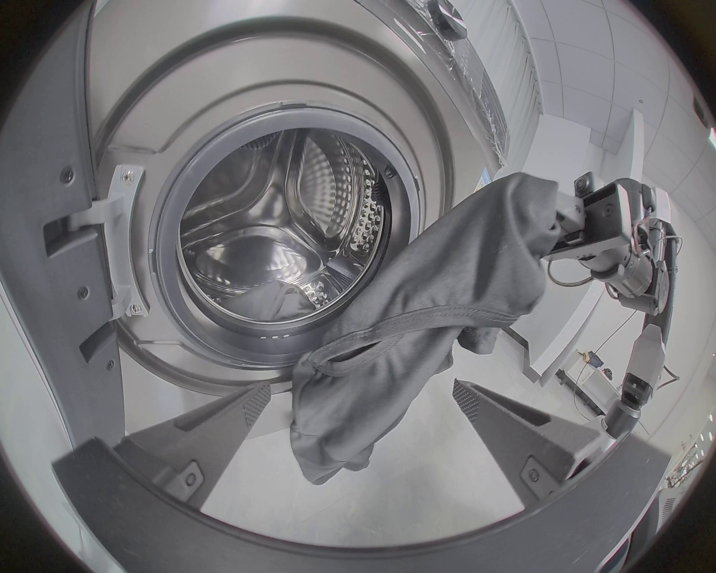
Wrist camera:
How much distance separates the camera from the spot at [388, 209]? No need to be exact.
~11 inches

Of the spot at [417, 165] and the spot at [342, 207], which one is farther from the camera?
the spot at [342, 207]

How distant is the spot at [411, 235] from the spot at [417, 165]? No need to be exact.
~4 inches

